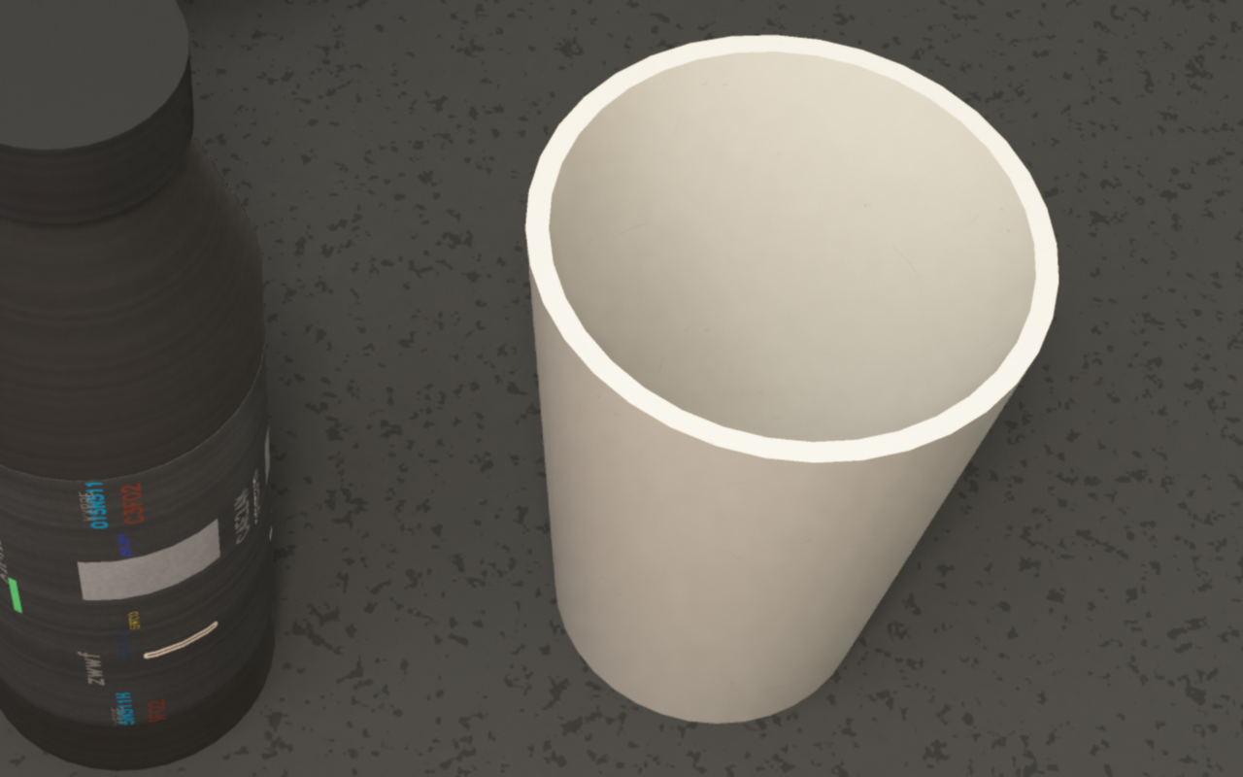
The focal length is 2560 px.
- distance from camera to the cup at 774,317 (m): 0.396
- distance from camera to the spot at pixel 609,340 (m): 0.387
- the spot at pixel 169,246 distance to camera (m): 0.300
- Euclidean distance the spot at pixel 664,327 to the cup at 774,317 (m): 0.017
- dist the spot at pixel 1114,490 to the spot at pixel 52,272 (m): 0.205
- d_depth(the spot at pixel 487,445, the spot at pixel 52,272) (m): 0.131
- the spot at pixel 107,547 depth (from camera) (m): 0.332
